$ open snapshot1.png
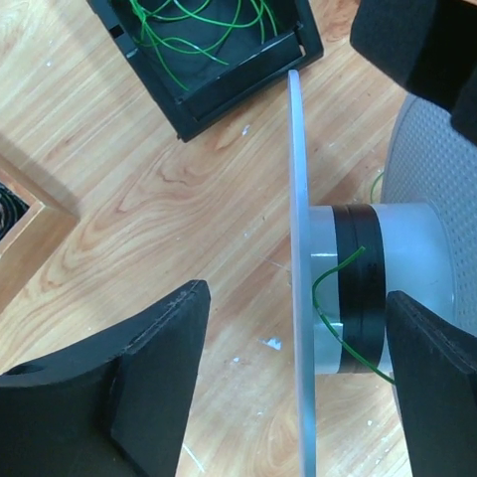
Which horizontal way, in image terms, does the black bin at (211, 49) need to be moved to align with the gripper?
Right.

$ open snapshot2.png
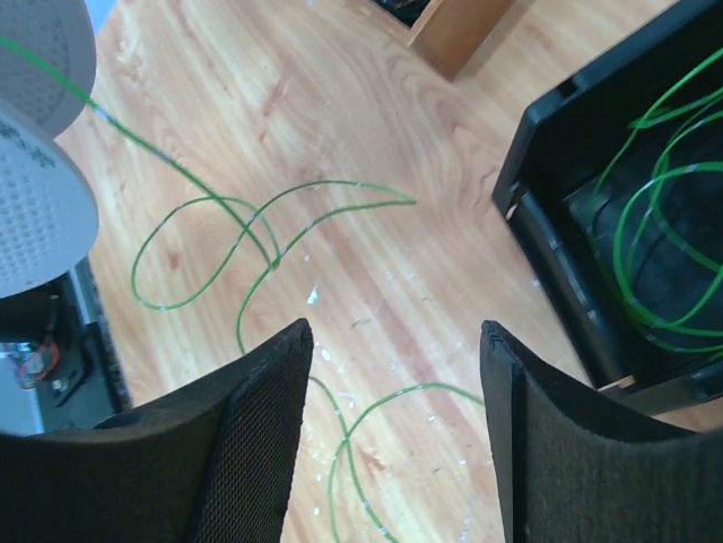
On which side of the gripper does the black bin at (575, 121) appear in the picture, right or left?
Right.

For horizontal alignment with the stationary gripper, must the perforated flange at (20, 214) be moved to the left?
No.

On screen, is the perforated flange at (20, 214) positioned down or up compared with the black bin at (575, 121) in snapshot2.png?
Down.

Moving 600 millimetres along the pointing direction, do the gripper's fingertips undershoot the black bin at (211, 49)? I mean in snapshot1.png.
No.

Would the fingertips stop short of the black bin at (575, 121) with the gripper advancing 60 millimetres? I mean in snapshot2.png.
Yes.

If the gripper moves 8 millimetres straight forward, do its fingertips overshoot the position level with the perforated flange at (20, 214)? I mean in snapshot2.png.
No.

